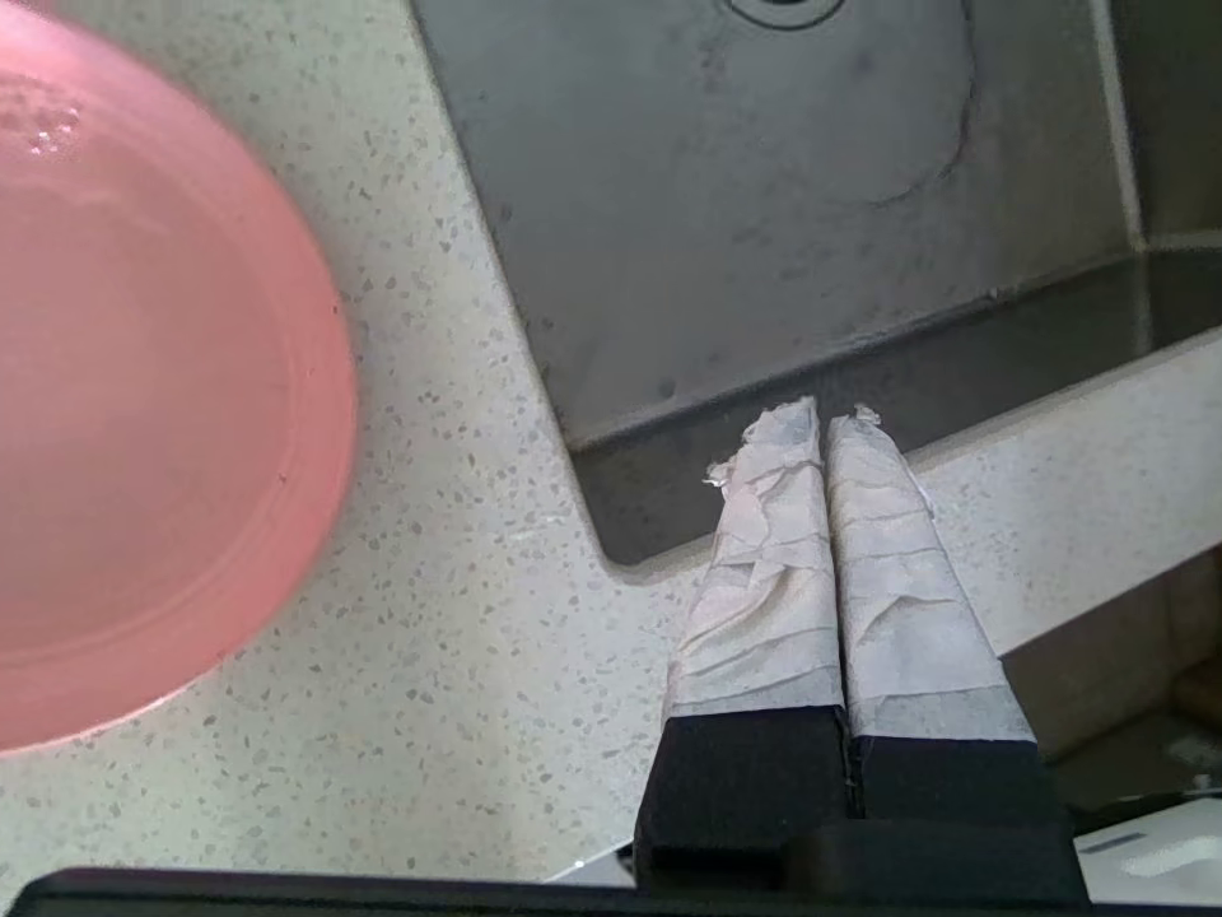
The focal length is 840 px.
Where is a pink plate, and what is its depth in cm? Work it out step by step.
Pixel: (97, 408)
Endpoints: (137, 64), (137, 712)
Size in pixels = 712 - 64 = 648 px
True size ≈ 17.3 cm
Depth = focal length * true size / size in pixels = 840 * 17.3 / 648 = 22.4 cm
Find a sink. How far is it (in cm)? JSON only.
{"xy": [808, 191], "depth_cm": 54.9}
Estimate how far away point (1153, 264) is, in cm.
58.3
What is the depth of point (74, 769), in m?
0.253
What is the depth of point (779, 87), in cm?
53.6
